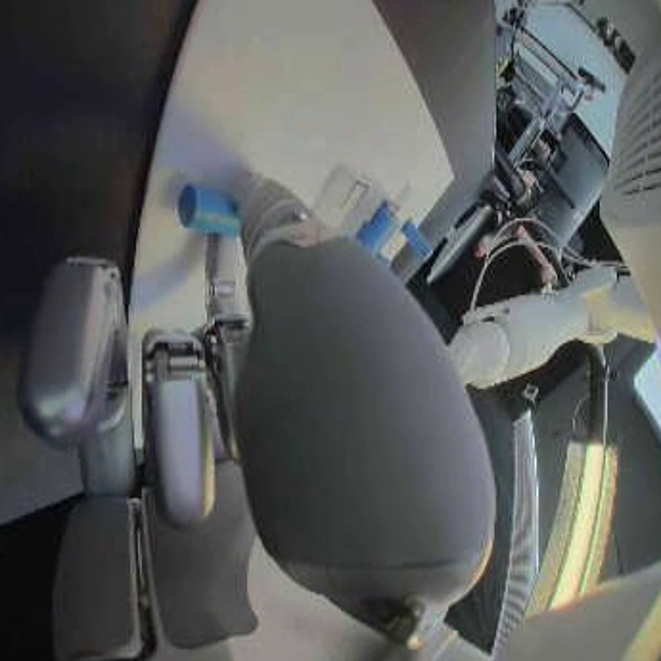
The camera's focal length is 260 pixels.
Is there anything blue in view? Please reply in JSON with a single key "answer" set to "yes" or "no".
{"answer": "yes"}
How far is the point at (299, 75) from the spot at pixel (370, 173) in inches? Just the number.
4.0
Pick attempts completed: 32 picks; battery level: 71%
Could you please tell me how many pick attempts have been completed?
32 picks
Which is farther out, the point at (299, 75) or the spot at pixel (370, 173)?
spot at pixel (370, 173)
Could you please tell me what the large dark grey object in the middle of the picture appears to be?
It appears to be part of a robotic hand, with a smooth, rounded dark grey surface.
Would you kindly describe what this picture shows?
A grey robotic hand reaches over a pale tabletop holding a few blue and clear items, with white robot arm parts, cables and other equipment on the right.
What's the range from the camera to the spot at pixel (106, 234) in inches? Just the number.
2.8
